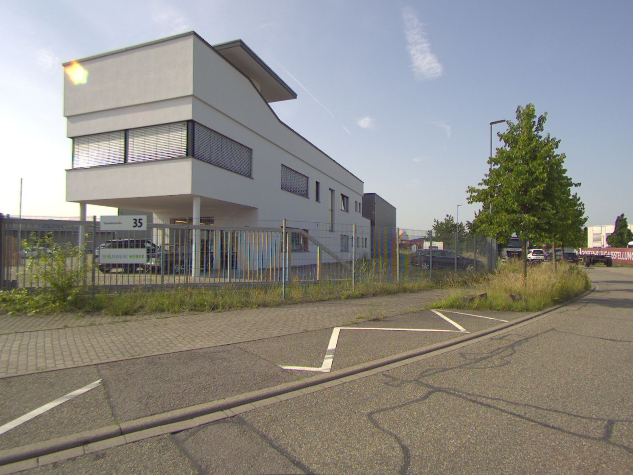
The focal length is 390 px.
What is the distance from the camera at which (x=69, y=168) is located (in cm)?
1840

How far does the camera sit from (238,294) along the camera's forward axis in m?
9.87

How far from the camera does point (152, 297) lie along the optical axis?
8828mm

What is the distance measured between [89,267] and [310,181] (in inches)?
870

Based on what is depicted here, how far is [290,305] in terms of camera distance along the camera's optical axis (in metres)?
9.09

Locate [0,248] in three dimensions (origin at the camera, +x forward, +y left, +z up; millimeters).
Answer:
(9242, 7845, -269)

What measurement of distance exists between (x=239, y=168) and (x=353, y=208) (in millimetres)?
24666

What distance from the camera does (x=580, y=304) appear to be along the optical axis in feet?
35.1

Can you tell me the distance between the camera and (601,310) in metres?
9.49

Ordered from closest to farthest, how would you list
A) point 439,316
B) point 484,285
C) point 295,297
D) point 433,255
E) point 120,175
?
point 439,316 < point 295,297 < point 484,285 < point 433,255 < point 120,175

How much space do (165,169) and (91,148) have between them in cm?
476

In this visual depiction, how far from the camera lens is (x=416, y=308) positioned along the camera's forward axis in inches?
364

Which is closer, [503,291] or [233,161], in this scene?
[503,291]

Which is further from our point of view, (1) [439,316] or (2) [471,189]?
(2) [471,189]

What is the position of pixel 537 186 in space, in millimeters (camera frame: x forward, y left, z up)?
(11327, -6179, 1377)

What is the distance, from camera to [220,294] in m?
10.5

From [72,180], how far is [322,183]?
19.5 metres

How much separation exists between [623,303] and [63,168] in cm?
2258

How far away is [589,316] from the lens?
882 centimetres

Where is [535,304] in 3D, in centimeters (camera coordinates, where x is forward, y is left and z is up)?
(1040, -562, -166)

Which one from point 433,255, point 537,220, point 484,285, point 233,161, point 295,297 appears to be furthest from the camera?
point 233,161

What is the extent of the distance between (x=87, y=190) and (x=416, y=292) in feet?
51.3

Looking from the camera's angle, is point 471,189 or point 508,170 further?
point 471,189
